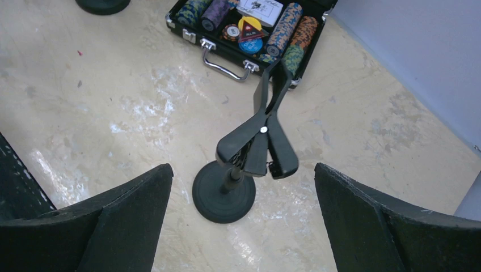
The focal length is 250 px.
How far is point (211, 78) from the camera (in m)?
0.501
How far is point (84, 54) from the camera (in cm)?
47.0
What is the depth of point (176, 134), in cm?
45.1
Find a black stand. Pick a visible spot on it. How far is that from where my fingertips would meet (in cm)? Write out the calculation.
Where the fingertips would meet: at (241, 183), depth ≈ 14.8 cm
Black stand: at (224, 207), depth ≈ 41.2 cm
Ahead = object depth - fingertip depth = 41.2 - 14.8 = 26.4 cm
Right of the fingertips ≈ -3.2 cm
Down from the fingertips ≈ 8.7 cm
Straight-line distance = sqrt(ahead^2 + right^2 + down^2) = sqrt(26.4^2 + (-3.2)^2 + 8.7^2) = 28.0 cm
